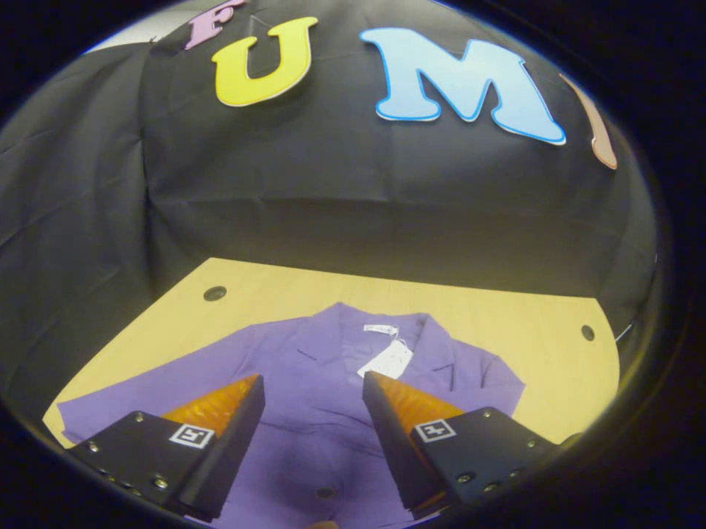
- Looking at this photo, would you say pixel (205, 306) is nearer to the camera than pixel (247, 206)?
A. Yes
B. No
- A
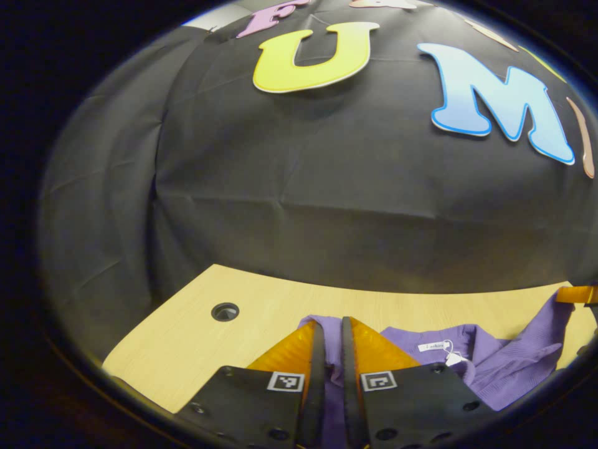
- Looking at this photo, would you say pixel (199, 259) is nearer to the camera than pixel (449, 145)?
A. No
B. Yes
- A
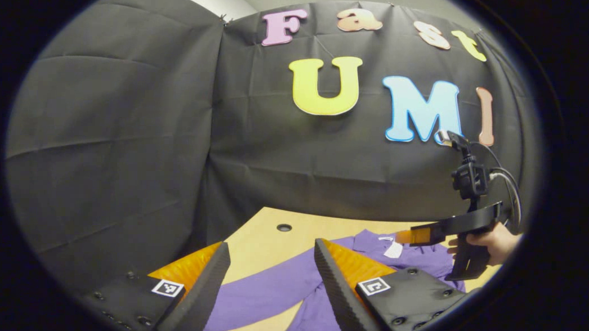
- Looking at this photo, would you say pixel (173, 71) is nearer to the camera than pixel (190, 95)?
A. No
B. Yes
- B
